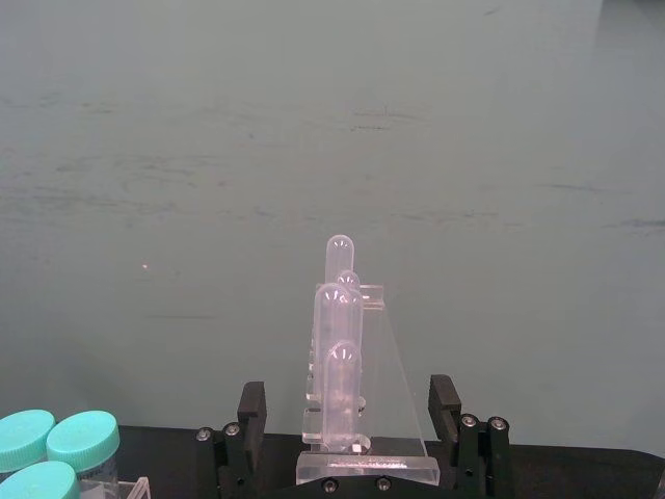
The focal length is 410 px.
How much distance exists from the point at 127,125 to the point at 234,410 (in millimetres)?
499

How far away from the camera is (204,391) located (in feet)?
2.337

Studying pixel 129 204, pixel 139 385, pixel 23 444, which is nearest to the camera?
pixel 23 444

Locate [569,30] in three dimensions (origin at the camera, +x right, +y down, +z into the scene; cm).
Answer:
(30.2, -27.9, 51.3)

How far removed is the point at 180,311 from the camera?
658 millimetres

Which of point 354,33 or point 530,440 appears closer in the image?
point 354,33

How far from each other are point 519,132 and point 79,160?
617 millimetres

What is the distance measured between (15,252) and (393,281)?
58.9 centimetres

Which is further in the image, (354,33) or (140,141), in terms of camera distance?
(140,141)

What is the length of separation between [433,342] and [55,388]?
65.9cm

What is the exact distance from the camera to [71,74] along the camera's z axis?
0.545 metres

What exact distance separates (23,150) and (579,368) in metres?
0.918

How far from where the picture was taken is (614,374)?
0.670m

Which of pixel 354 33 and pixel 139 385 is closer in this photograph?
pixel 354 33

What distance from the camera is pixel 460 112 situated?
0.543m

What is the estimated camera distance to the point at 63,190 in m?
0.598

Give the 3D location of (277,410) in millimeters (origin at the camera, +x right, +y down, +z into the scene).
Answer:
(-94, 283, 725)

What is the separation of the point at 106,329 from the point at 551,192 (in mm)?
720

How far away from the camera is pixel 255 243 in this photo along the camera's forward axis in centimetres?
61.4

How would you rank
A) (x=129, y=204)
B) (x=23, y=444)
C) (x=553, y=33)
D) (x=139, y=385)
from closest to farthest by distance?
(x=23, y=444)
(x=553, y=33)
(x=129, y=204)
(x=139, y=385)

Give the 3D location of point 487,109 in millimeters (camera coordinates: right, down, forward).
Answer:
(208, -187, 541)

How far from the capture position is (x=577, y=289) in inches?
24.27

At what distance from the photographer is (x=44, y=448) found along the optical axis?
0.221 meters
